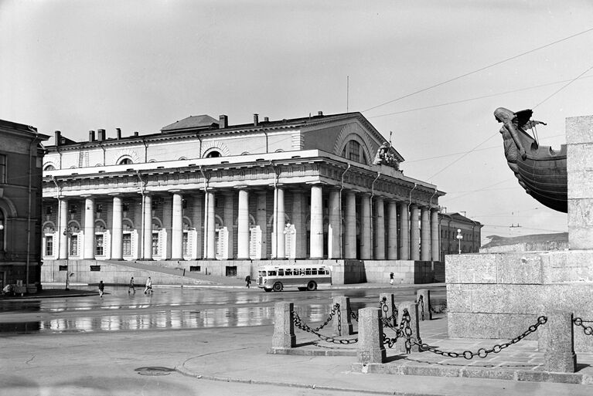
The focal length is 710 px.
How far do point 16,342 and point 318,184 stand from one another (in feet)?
166

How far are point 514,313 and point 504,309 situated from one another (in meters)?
0.22

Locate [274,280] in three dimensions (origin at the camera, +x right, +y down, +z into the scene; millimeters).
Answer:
(-1725, 6593, 56938)

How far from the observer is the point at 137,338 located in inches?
778

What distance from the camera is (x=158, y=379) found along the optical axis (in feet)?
41.2

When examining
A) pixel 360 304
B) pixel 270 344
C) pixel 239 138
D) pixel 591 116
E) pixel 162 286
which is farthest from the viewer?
pixel 239 138

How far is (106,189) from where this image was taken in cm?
7975

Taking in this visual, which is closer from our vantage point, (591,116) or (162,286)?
(591,116)

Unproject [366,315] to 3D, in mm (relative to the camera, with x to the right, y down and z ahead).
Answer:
(1265, 2136, 12984)

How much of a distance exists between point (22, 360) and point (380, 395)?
8.02m

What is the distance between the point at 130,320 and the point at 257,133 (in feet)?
173

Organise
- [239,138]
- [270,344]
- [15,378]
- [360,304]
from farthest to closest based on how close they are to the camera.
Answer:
[239,138] → [360,304] → [270,344] → [15,378]

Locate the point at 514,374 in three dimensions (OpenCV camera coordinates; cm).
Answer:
(355, 287, 1162)

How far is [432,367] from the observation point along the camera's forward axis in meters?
12.2

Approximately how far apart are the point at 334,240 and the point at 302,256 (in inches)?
191

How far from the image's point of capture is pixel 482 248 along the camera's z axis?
17.5 m

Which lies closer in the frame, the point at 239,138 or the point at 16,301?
the point at 16,301

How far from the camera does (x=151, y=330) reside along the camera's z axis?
888 inches

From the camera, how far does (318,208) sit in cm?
6825

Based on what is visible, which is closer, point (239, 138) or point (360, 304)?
point (360, 304)

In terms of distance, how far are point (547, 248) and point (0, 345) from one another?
1339cm

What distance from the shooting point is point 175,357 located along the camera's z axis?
15633 mm

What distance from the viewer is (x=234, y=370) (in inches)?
516
